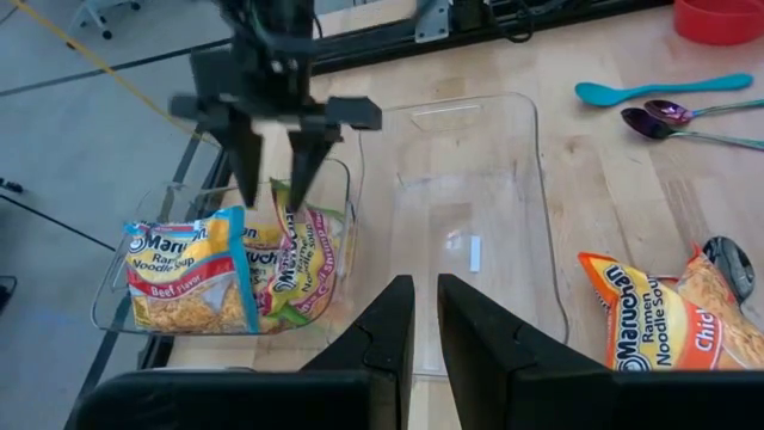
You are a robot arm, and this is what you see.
Input: In this wrist-cam shot, is the yellow ramen packet near (303,250) right of the fingers? (yes/no)
Output: No
Input: If you want to line up with the beef ramen packet near (185,269), is it a left or a right move?
Output: left
Input: Tell me how much farther the gripper must advance to line up with the yellow ramen packet near (303,250). (in cm) Just the number.
Output: 21.0
